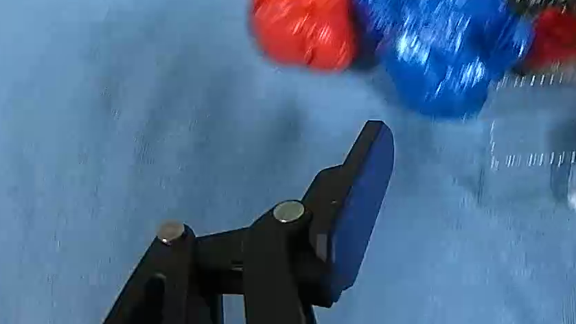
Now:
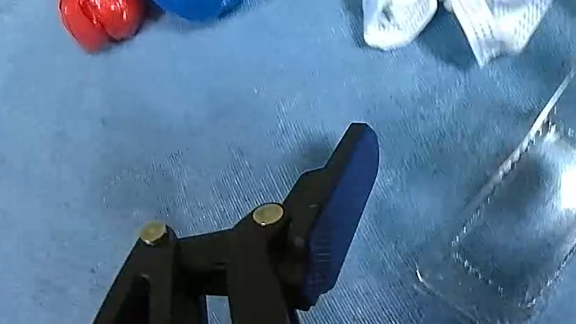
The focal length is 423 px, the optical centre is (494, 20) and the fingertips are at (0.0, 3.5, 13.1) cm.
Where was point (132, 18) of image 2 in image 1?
[344, 62]
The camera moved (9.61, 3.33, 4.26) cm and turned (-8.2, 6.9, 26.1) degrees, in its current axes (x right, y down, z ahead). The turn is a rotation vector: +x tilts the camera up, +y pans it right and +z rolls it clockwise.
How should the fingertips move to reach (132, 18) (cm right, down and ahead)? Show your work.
Same point in image 1: (344, 62)
Lens distortion: too large to triangulate
Depth ≈ 15.8 cm
Right of the camera ≈ -18.7 cm
Down from the camera ≈ -0.1 cm
From the fingertips = (right, down, depth) - fingertips = (-18.7, -0.1, 15.8) - (0.0, 3.5, 13.1) = (-18.7, -3.6, 2.7) cm
Between the fingers? no
